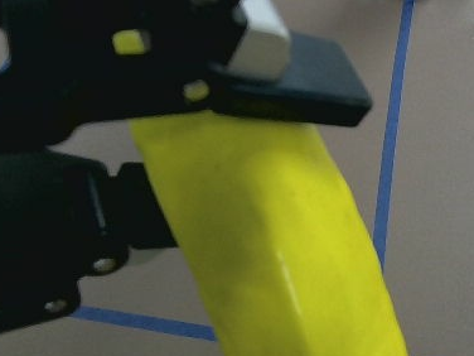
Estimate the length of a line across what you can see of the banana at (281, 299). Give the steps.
Physical span ~ 4.1 cm
Edges: (213, 324), (378, 264)
Apparent span = sqrt((378 - 213)**2 + (324 - 264)**2) = 176 px
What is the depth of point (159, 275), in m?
0.44
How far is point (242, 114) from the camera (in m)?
0.12
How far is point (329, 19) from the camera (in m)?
0.58
